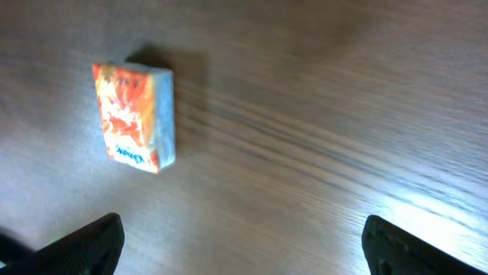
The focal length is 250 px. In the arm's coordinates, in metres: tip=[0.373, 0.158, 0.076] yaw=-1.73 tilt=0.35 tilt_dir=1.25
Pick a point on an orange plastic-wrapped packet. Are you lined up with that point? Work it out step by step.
Orange plastic-wrapped packet: pixel (134, 85)
Going straight down, the gripper lands at: (284, 146)
Error right in the image ≈ -0.094 m
Error up in the image ≈ 0.040 m
Image right, in the arm's axes = (cos(yaw), sin(yaw)) = (cos(-1.73), sin(-1.73)) = (-0.159, -0.987)
Image up, in the arm's axes = (-sin(yaw), cos(yaw)) = (0.987, -0.159)
Move = error right * image right + error up * image up = -0.094 * (-0.159, -0.987) + 0.040 * (0.987, -0.159) = (0.054, 0.086) m
Goal = tip + move = (0.373, 0.158) + (0.054, 0.086) = (0.427, 0.244) m
Length of the move = sqrt(0.054^2 + 0.086^2) = 0.102 m
Lined up (within 0.02 m)? 0.102 >= 0.02, so no
